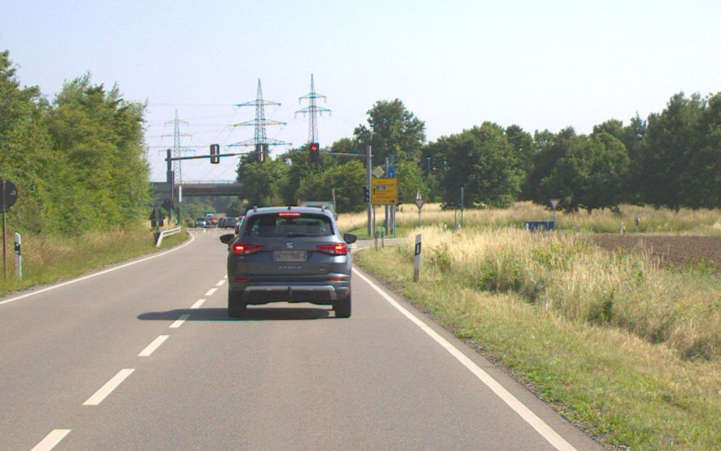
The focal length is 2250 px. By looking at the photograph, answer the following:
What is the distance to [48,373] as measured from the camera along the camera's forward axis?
812 inches

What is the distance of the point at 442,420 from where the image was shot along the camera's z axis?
16.2 m

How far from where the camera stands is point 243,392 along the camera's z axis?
60.7 ft

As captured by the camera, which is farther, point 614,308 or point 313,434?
point 614,308

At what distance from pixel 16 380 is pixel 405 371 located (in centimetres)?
371

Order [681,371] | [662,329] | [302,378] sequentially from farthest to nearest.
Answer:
[662,329] > [681,371] > [302,378]

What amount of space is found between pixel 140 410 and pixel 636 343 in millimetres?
9894

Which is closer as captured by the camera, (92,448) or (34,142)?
(92,448)

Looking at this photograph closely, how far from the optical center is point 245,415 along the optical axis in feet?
54.3

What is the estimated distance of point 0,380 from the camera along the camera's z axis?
1977 centimetres

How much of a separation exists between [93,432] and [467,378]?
570 centimetres

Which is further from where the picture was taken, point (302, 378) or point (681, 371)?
point (681, 371)

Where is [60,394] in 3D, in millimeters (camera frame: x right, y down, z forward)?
(-2440, 1362, 18268)

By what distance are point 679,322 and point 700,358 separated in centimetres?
336

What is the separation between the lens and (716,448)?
14.6 m

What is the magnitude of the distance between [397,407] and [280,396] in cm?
144

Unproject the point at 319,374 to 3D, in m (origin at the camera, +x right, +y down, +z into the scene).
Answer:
(-0.38, 1.36, 20.60)

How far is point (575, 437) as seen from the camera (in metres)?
15.1

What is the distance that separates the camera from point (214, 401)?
58.3 feet

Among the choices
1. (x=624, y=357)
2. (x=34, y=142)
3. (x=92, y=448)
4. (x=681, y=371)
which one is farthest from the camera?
(x=34, y=142)

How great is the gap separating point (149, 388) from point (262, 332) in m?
8.97

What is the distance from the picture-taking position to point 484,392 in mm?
18647

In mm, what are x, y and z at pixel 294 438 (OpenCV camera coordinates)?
(-437, 1409, 14950)
